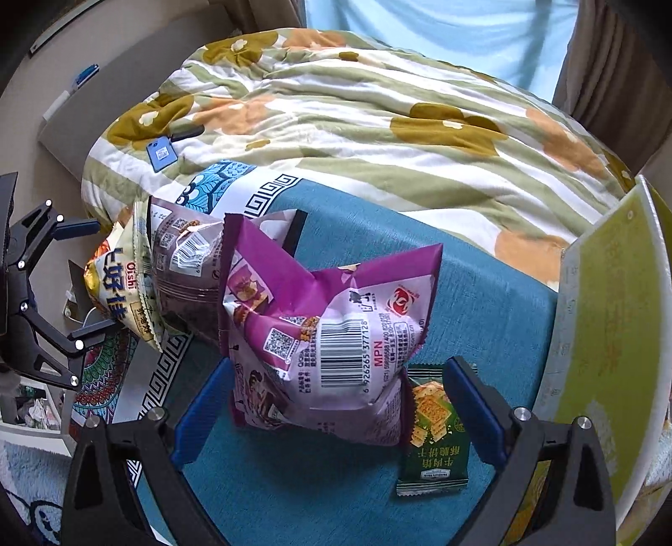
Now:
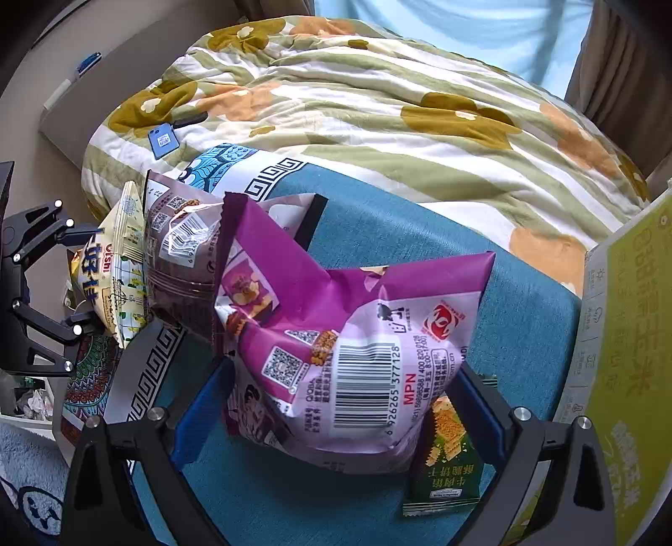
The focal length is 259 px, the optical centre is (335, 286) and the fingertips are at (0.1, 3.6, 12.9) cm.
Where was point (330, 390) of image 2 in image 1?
[316, 357]
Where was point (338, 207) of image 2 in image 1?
[330, 219]
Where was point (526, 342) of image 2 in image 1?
[505, 334]
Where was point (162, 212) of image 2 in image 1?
[168, 232]
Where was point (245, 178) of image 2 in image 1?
[245, 194]
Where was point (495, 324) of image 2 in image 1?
[474, 318]
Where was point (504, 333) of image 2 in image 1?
[482, 326]
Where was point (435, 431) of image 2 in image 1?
[421, 412]
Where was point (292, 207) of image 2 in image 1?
[279, 222]
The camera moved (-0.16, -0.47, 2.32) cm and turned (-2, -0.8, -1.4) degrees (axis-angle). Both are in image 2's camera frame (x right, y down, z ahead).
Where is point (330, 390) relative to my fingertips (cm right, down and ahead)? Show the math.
Match in image 1: (316, 357)
Lens distortion: small
With the camera's turn undone = (316, 357) rotated by (2, 0.8, 1.4) degrees = (318, 347)
Shift in y = 347 - 390 = -43 px
Pixels from centre = 347 - 286 = 61 px
Depth = (focal length * move down - pixels from centre * move ahead) / shift = (259 * (-0.47) - 61 * 2.32) / (-43) = (-121.73 - 141.52) / (-43) = -263.25 / (-43) = 6.1 cm
Right of the camera = (x - centre x) * depth / focal length = (330 - 335) * 6.1 / 259 = -0.1 cm
Down from the camera = (y - centre y) * depth / focal length = (390 - 286) * 6.1 / 259 = 2.4 cm
From the fingertips = (right, down, depth) - fingertips = (-0.1, 2.4, 6.1) - (0.1, 3.6, 12.9) = (-0.2, -1.2, -6.8) cm
Between the fingers? no
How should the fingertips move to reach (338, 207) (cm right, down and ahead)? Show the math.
Match in image 1: (330, 219)
Lens distortion: small
With the camera's turn undone = (330, 219) rotated by (2, 0.8, 1.4) degrees = (335, 209)
Shift in x = 335 - 338 = -3 px, too small to triangulate
Depth by eye: about 18.6 cm
Right of the camera: about 0.2 cm
Down from the camera: about -5.9 cm
From the fingertips = (right, down, depth) - fingertips = (0.2, -5.9, 18.6) - (0.1, 3.6, 12.9) = (0.1, -9.5, 5.7) cm
Between the fingers? no
